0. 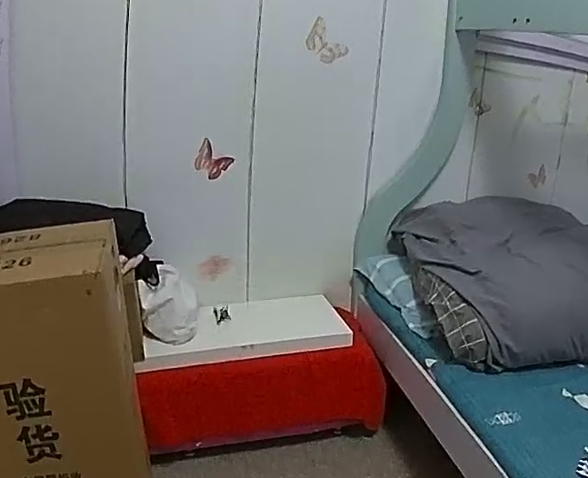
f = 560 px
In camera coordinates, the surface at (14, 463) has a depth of 1.1 metres.
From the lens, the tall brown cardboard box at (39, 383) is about 1.1 metres away.
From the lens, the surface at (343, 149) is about 1.9 metres away.
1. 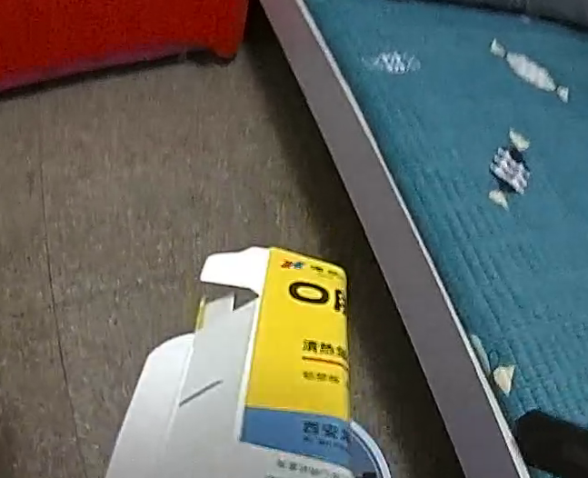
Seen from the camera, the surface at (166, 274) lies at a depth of 1.1 metres.
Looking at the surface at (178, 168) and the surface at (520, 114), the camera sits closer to the surface at (520, 114).
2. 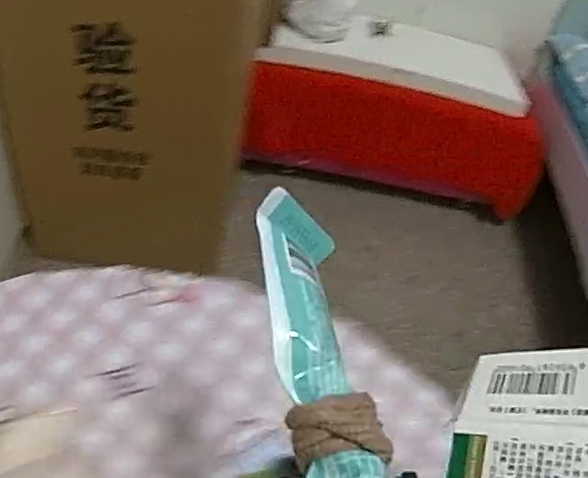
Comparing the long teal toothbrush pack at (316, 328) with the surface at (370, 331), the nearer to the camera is the long teal toothbrush pack at (316, 328).
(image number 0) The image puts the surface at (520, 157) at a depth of 2.0 metres.
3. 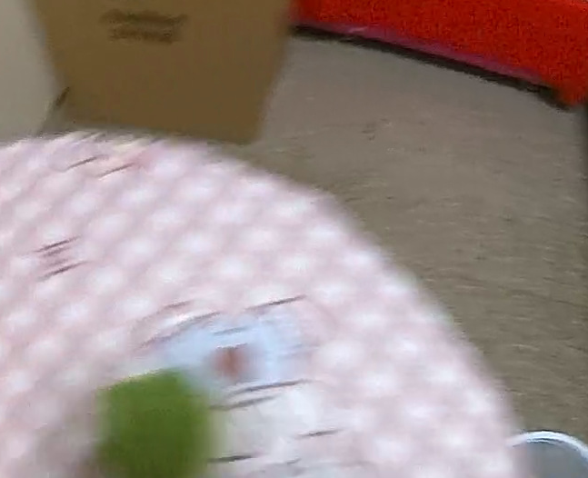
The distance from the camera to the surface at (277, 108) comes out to 1.3 metres.
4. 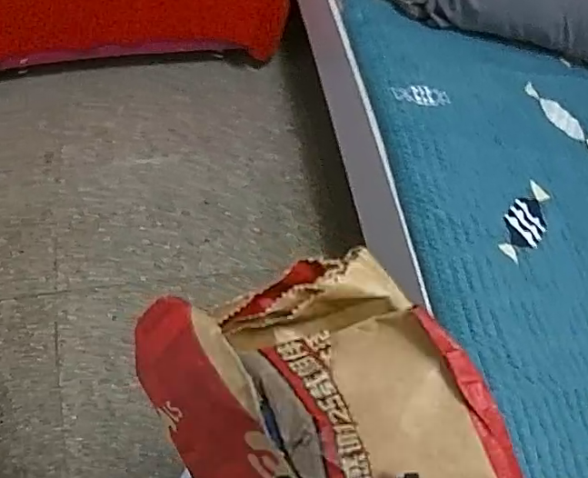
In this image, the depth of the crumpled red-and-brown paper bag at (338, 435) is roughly 0.1 metres.
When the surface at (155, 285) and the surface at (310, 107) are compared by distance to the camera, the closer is the surface at (155, 285).
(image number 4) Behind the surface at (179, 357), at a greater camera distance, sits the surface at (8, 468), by 0.7 metres.
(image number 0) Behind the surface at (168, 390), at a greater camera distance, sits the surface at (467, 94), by 0.3 metres.
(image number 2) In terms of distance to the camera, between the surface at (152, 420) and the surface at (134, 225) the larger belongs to the surface at (134, 225).
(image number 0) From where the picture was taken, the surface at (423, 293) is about 1.7 metres away.
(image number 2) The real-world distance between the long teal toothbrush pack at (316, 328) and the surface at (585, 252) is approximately 1.2 metres.
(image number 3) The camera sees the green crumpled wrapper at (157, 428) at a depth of 0.2 metres.
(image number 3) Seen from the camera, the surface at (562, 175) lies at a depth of 1.3 metres.
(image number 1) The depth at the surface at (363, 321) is 1.1 metres.
